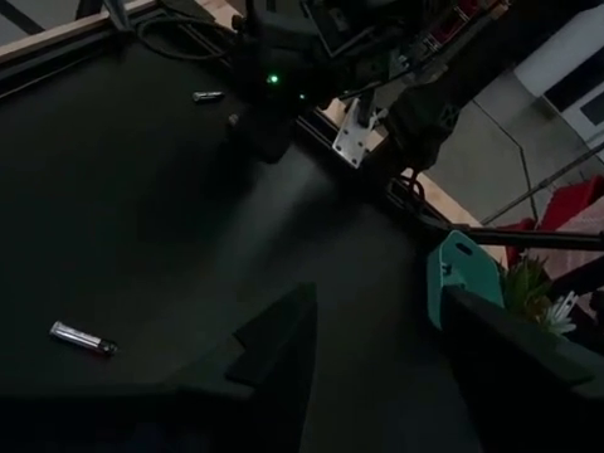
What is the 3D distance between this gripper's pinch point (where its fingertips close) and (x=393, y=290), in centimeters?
44.5

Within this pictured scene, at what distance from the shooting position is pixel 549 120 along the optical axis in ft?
16.559

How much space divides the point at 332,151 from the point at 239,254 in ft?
0.814

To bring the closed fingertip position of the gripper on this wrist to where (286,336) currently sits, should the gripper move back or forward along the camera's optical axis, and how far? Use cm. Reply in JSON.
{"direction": "back", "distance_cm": 3.4}

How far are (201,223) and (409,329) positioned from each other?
0.288 m

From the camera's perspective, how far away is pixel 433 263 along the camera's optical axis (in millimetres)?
581

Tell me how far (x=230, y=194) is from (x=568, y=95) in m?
5.599

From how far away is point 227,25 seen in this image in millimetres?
647

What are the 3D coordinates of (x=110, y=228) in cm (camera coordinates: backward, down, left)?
(-36.8, 0.2, 16.5)

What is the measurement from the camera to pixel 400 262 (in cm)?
57.9

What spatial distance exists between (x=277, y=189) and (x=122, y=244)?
0.204 meters

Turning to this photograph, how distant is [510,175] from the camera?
333.9 centimetres

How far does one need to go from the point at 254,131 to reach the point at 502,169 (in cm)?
337.0

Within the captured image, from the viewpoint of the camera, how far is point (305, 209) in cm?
52.5

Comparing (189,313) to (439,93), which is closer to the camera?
(189,313)

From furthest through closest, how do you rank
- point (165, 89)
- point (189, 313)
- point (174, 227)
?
1. point (165, 89)
2. point (174, 227)
3. point (189, 313)

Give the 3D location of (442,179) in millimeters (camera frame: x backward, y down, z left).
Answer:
(-2550, -303, -903)

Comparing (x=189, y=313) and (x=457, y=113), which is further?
(x=457, y=113)

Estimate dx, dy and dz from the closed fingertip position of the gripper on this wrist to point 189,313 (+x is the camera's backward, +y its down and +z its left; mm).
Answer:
(-255, 56, 117)

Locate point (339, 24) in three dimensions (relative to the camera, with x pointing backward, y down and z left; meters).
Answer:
(-0.367, -0.183, -0.034)

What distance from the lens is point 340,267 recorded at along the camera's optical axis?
0.502 meters

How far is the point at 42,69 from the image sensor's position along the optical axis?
1.340 feet

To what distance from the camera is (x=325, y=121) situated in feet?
2.093

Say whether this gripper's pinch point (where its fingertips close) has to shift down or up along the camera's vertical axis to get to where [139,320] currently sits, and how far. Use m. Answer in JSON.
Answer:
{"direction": "down", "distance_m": 0.055}

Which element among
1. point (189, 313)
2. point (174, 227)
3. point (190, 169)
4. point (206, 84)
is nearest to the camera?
point (189, 313)

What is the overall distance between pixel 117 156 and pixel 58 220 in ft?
0.303
